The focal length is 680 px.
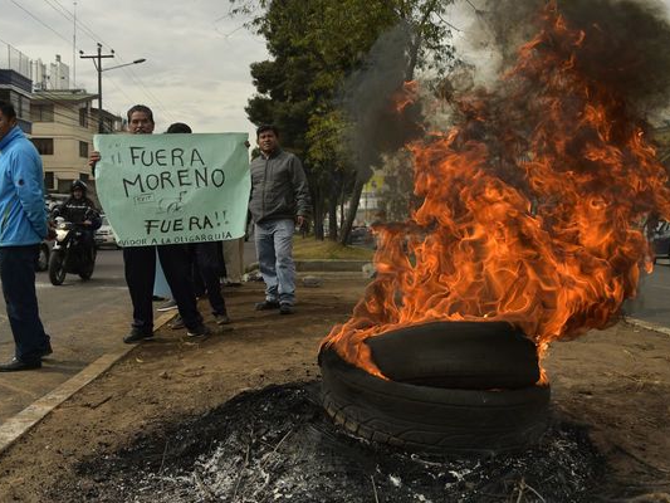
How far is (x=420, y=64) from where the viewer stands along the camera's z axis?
1085cm

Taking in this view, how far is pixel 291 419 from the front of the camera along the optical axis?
3.37 metres

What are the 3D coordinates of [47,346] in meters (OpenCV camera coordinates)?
(-2.31, 0.76, 5.39)

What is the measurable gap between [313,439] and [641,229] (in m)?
2.09

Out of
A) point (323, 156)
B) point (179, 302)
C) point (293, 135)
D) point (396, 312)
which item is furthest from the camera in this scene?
point (293, 135)

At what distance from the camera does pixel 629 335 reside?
22.5 ft

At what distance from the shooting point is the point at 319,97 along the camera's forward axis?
21167 millimetres

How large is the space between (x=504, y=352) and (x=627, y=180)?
1259 millimetres

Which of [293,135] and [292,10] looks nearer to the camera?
[292,10]

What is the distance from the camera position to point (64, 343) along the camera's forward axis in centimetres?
639

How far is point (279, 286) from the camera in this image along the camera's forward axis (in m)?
7.80

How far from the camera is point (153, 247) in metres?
6.20

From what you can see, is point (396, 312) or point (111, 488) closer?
point (111, 488)

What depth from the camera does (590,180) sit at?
141 inches

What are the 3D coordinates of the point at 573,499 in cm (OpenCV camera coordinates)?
(97, 101, 279)

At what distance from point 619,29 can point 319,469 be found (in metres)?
2.88

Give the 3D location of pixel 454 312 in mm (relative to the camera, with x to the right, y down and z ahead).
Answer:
(592, 302, 3370)

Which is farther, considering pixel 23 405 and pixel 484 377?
pixel 23 405

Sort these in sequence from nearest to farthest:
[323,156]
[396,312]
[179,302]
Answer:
[396,312], [179,302], [323,156]

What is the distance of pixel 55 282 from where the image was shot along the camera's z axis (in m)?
12.0

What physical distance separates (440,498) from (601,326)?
141 cm

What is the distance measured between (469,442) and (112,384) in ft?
9.03

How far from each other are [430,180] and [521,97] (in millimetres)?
700
